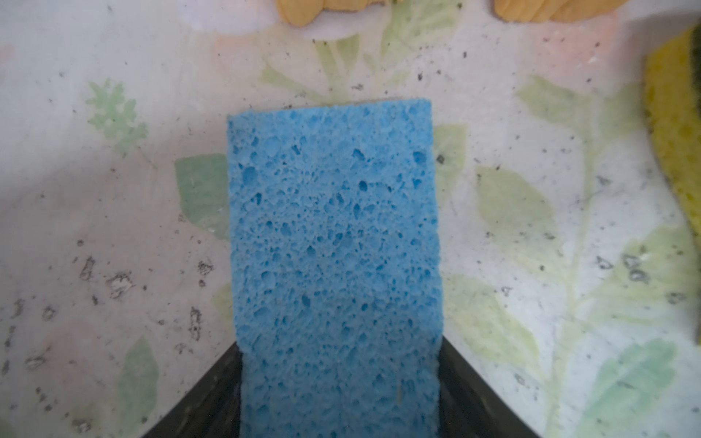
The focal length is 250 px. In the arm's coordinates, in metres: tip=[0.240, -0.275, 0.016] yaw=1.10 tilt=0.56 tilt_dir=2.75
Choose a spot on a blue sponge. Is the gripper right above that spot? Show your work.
Blue sponge: pixel (337, 283)
Where the gripper would land: (339, 353)
Error right in the picture ≈ 0.000 m
Error up in the picture ≈ 0.027 m
Picture right, in the arm's axes = (cos(yaw), sin(yaw)) = (cos(1.10), sin(1.10)) = (0.454, 0.891)
Picture up, in the arm's axes = (-sin(yaw), cos(yaw)) = (-0.891, 0.454)
Move = error right × picture right + error up × picture up = 0.000 × (0.454, 0.891) + 0.027 × (-0.891, 0.454) = (-0.024, 0.012) m
New position = tip + move = (0.240, -0.275) + (-0.024, 0.012) = (0.216, -0.263) m
Distance to move = √((-0.024)² + 0.012²) = 0.027 m
Lined up (within 0.02 m)? 0.027 ≥ 0.02, so no
